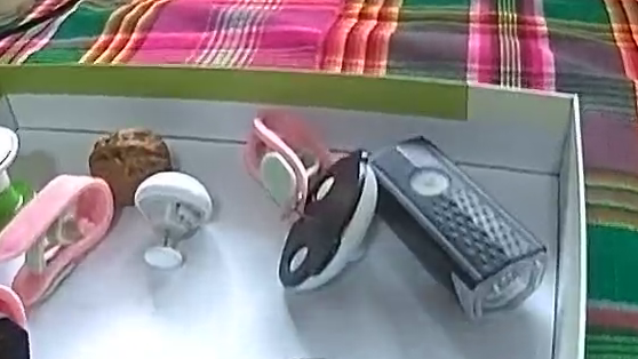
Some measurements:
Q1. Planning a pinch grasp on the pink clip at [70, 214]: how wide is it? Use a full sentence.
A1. The span of the pink clip at [70, 214] from edge to edge is 1.0 inches.

